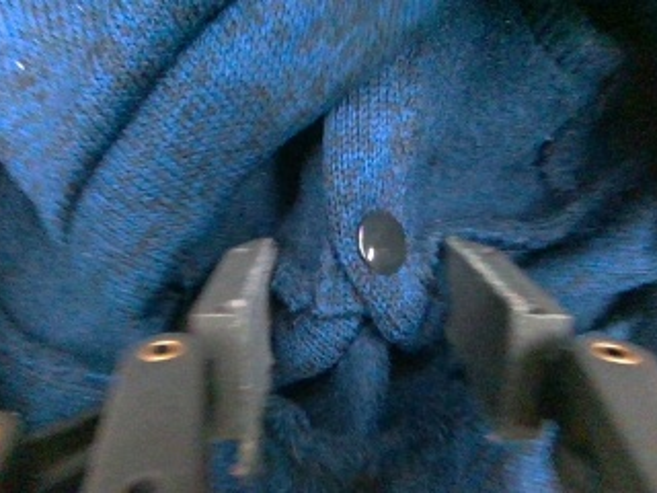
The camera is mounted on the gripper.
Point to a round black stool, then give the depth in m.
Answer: No round black stool in this image.
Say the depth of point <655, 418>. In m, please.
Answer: Approx. 0.054 metres.
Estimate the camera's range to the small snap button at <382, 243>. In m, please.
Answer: Approx. 0.093 metres.
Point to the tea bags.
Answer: Not found.
